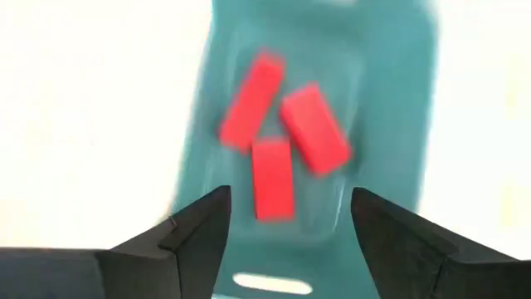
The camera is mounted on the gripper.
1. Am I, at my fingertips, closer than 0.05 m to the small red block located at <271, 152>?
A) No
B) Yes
A)
